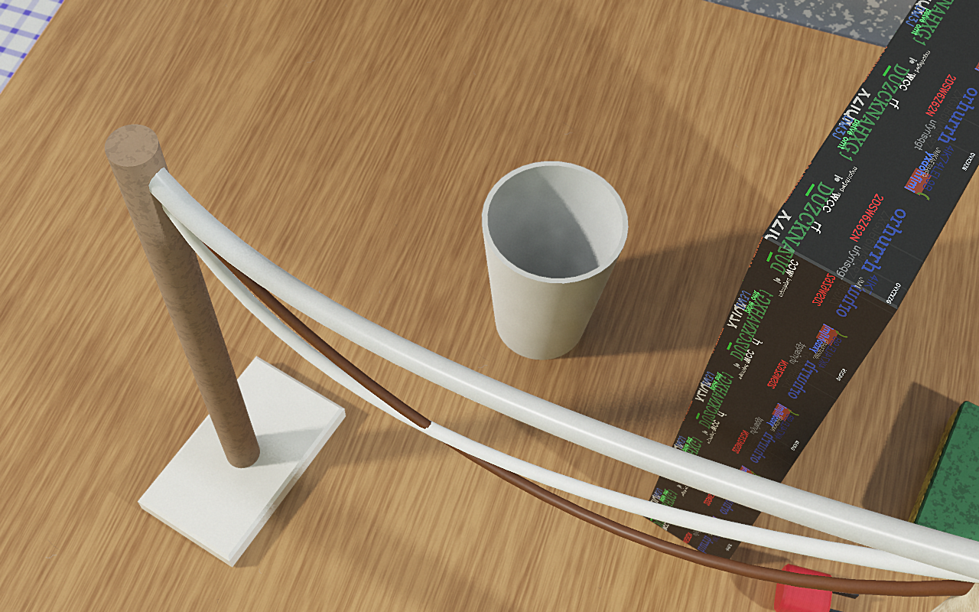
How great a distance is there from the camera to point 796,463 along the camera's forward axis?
72.4 cm

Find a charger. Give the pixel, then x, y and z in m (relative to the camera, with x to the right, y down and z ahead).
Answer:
(804, 597), at (0.173, 0.160, 0.659)

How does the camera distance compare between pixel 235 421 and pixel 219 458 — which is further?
pixel 219 458

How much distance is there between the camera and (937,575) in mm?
353

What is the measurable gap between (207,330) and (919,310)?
46.9 centimetres

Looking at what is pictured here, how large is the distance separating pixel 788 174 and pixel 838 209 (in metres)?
0.39

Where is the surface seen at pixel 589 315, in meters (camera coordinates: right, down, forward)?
(0.060, 0.006, 0.720)

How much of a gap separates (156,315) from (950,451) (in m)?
0.49

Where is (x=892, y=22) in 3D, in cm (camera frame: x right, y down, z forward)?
(30.2, -21.2, 89.8)

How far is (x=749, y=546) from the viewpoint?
0.70 metres

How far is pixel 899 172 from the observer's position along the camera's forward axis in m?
0.46

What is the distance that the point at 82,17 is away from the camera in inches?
34.61

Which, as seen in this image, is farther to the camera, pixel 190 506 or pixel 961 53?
pixel 190 506

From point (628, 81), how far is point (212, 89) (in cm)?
29.8

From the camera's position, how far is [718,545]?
0.67 meters

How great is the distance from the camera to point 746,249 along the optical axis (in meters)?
0.80

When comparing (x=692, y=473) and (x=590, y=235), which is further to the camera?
(x=590, y=235)

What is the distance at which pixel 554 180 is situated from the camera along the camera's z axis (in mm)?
697

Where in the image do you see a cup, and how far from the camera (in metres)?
(551,242), 0.743 metres
